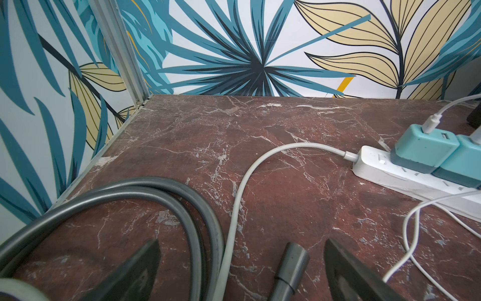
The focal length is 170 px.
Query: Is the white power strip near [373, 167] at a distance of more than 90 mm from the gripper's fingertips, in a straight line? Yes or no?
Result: yes
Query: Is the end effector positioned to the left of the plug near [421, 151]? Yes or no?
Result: yes
